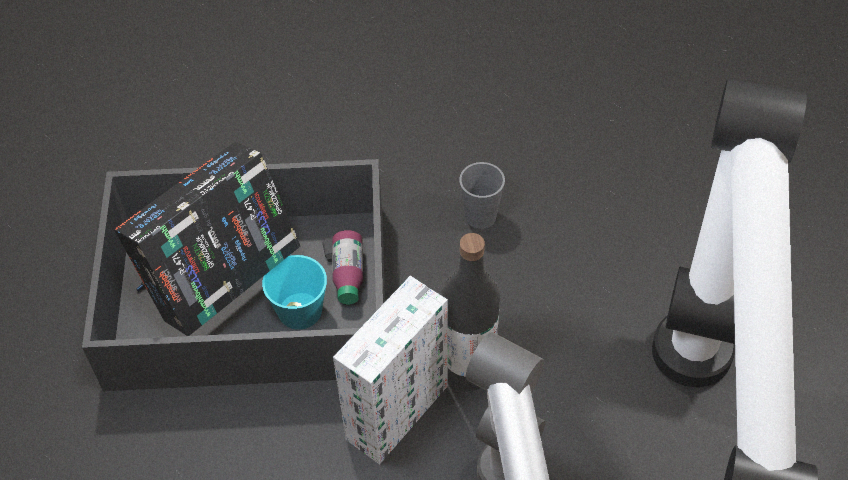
Query: Checking: how far is the spot at pixel (639, 313) from the cup at (481, 193)? In feet, please. Round it.
Result: Somewhere around 1 foot.
Query: Less than 10 feet from the camera: is that where the cup at (481, 193) is? Reply YES or NO.
Result: YES
Query: I want to know how far the bottle at (469, 309) is from the camera. In feet, please. Round it.
Result: Estimated at 5 feet.
Query: What distance separates the spot at pixel (167, 92) from the camera? In feet, please. Round it.
Result: Roughly 7 feet.
Query: What's farther from the viewpoint: the spot at pixel (639, 313) or the spot at pixel (462, 59)?
Result: The spot at pixel (462, 59) sits farther back.
Query: The box at (209, 237) is how far from the camera? In feet, please. Round it.
Result: Maybe 5 feet.
